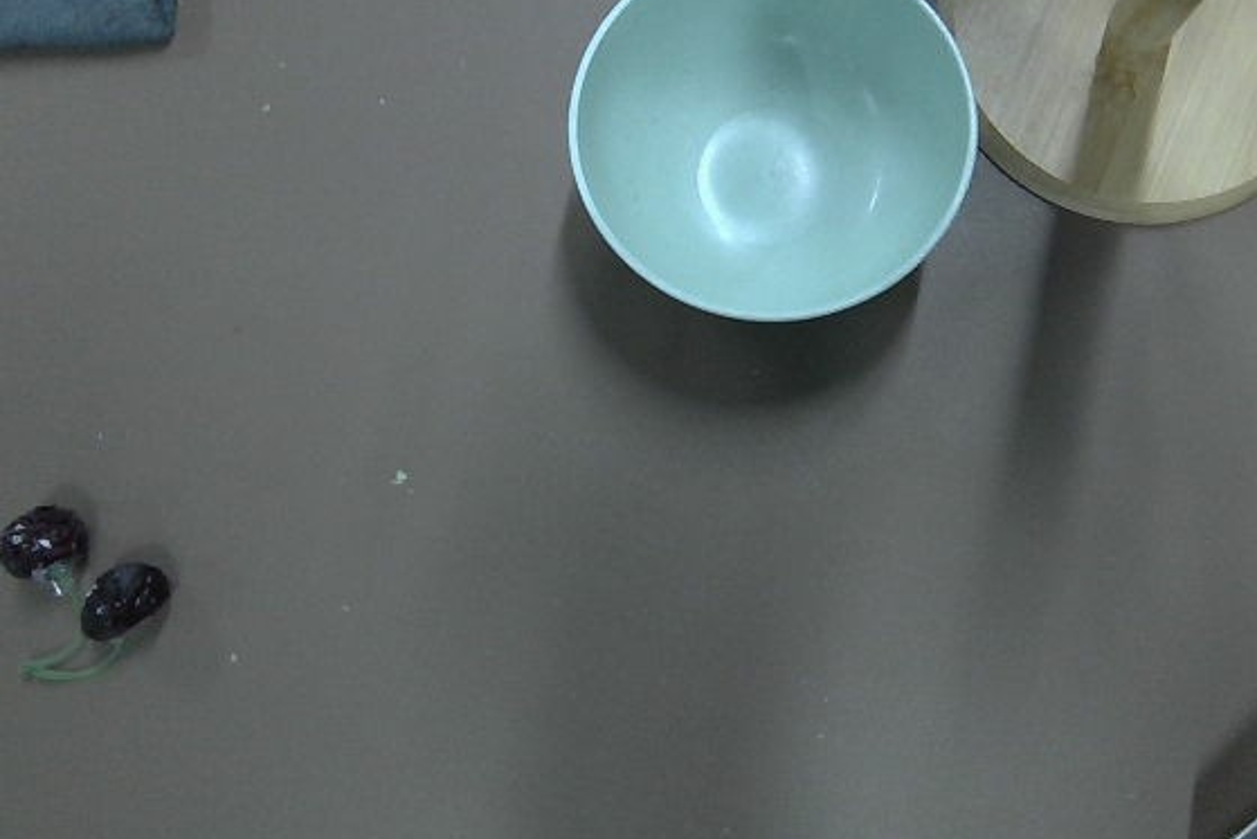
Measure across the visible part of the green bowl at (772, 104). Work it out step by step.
Real span ≈ 13.3 cm
Edge pixels: (570, 129), (977, 129)
Span in pixels = 977 − 570 = 407 px
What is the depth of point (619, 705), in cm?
35.7
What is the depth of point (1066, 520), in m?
0.364
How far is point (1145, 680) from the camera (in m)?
0.352
